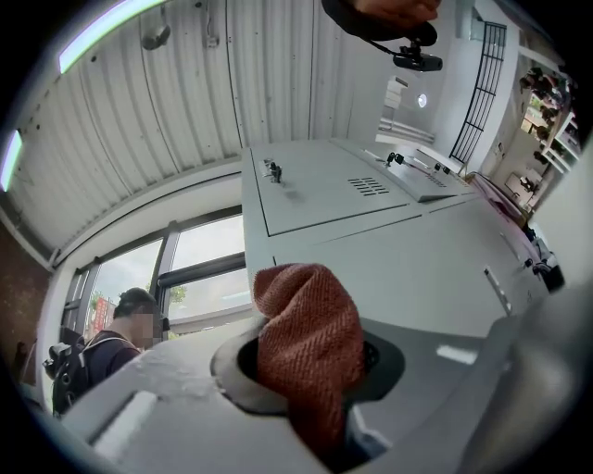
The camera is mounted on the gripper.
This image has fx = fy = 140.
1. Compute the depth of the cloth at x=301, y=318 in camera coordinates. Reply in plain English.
The depth is 6.4 cm.
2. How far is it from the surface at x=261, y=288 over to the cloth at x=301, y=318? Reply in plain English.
approx 3.3 cm
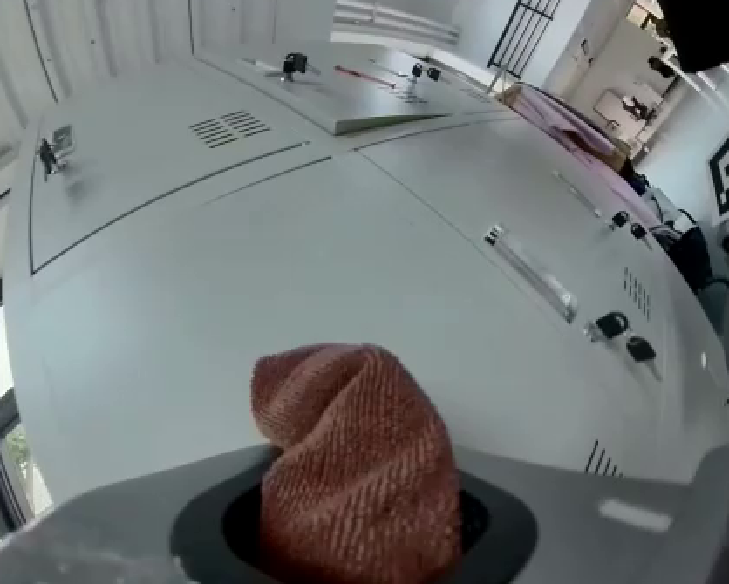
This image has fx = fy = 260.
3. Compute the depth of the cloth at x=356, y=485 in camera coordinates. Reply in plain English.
The depth is 5.4 cm.
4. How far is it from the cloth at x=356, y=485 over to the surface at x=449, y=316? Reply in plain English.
approx 11.5 cm
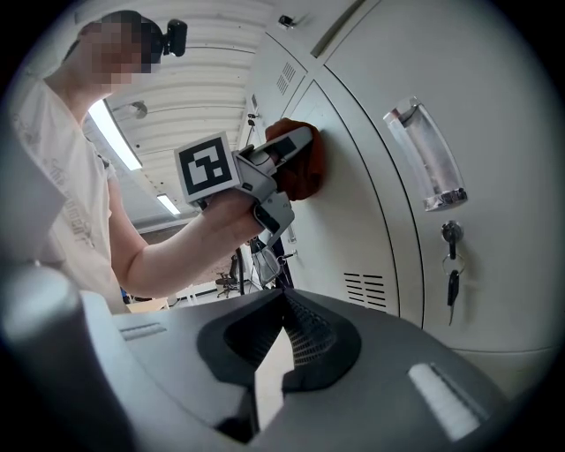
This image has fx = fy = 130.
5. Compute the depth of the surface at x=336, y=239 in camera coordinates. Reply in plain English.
The depth is 20.0 cm.
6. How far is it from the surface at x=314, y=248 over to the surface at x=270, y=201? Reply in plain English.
approx 13.5 cm
